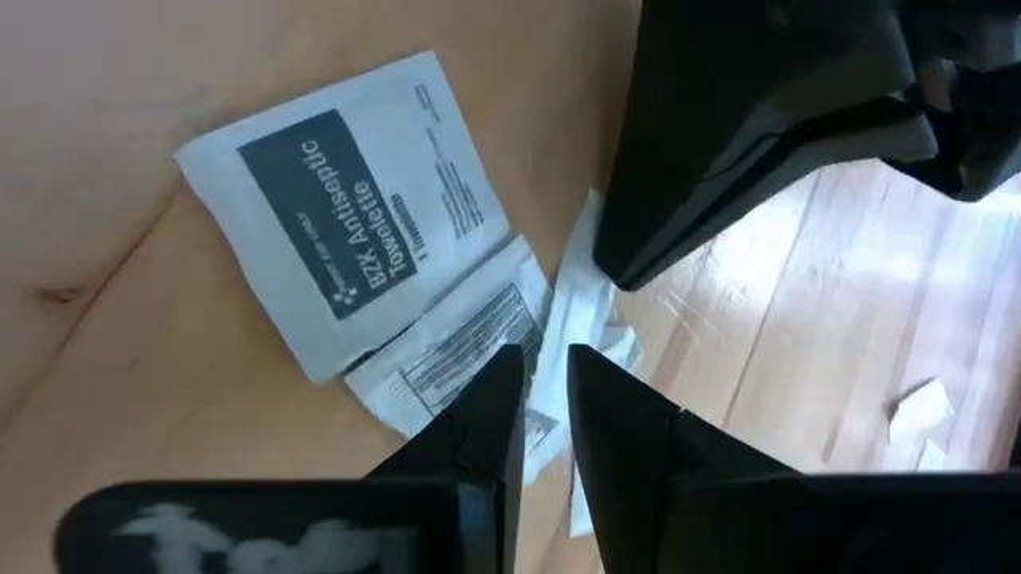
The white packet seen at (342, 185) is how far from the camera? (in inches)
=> 4.0in
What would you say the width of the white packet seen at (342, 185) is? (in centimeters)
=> 5.4cm
